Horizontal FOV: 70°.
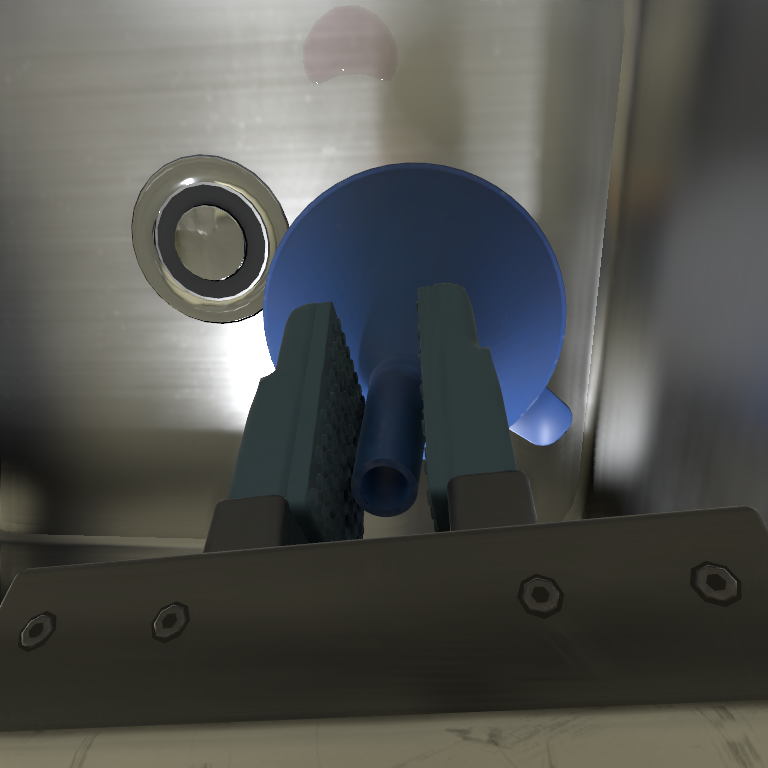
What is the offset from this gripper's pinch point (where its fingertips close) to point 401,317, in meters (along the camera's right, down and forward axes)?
(0.003, -0.012, 0.020)

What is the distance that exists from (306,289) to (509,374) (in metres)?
0.073

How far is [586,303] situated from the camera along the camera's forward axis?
11.78 inches

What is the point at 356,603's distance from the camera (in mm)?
63

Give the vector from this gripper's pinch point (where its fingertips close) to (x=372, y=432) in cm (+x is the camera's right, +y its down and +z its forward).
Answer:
(-0.4, 1.6, -2.5)

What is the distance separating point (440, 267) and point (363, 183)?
4.9 centimetres

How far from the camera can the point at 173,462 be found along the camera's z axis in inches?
14.08

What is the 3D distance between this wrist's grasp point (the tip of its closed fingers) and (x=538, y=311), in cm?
7.8

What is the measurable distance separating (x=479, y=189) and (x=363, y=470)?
126 mm

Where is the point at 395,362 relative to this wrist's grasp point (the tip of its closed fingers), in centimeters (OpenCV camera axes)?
(0.1, 0.1, 0.8)

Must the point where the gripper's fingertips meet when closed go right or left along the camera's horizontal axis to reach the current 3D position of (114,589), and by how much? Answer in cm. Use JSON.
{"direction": "left", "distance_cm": 3.6}

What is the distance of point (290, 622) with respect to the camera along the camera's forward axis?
0.205 feet

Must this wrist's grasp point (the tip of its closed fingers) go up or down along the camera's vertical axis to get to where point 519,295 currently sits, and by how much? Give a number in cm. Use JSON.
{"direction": "up", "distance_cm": 2.2}

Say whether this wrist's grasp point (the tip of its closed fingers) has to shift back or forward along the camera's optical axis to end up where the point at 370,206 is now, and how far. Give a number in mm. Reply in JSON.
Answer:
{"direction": "forward", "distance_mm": 49}

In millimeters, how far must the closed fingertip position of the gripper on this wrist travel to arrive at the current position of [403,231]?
57

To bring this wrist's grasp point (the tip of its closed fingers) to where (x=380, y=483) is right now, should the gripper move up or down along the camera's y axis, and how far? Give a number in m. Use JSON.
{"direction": "down", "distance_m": 0.026}

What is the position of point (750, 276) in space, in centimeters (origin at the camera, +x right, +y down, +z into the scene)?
(11.9, -3.5, 17.8)

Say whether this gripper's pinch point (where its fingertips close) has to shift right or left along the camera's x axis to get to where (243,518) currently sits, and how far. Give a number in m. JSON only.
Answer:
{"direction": "left", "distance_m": 0.022}

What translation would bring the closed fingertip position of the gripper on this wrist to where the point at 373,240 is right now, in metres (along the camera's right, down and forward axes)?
(-0.005, -0.038, 0.040)

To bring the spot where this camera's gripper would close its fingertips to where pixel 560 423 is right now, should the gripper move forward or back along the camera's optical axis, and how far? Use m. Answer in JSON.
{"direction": "forward", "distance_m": 0.090}
